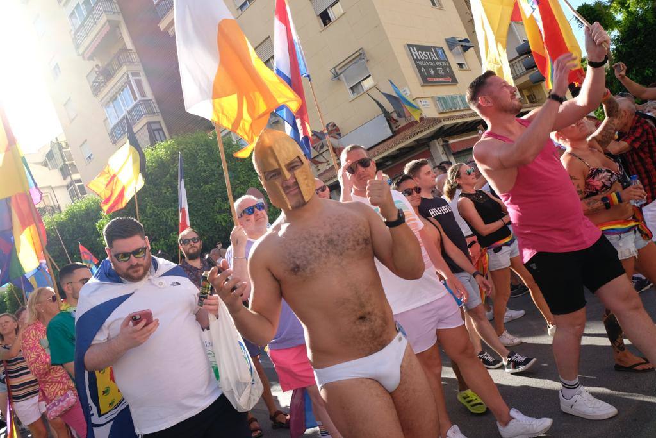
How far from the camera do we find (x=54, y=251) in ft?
84.2

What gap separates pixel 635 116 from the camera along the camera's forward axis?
191 inches

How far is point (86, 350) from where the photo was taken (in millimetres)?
2986

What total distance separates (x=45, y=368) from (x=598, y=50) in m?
6.20

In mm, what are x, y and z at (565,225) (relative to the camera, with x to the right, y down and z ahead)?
(1511, 41, 3252)

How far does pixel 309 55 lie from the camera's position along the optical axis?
20172 mm

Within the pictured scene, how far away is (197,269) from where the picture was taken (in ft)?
22.7

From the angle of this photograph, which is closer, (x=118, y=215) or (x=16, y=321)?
(x=16, y=321)

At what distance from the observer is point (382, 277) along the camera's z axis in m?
3.75

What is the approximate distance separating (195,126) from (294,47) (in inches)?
804

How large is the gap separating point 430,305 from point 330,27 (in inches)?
697

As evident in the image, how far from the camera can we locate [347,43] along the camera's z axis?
1911cm

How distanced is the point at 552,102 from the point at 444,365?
3.83 meters

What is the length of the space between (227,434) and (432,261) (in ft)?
6.21

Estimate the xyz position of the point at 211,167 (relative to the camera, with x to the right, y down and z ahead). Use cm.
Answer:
(-416, -182, 1823)

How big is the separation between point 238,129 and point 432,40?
1842cm

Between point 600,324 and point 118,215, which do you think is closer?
point 600,324

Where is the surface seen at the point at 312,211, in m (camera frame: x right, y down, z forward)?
(-0.08, -0.04, 2.57)

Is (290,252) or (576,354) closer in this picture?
(290,252)

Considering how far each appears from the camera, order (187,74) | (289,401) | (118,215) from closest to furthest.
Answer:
(187,74)
(289,401)
(118,215)

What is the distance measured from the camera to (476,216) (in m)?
5.78

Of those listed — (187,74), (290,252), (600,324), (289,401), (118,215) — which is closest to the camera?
(290,252)

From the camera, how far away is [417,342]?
359 centimetres
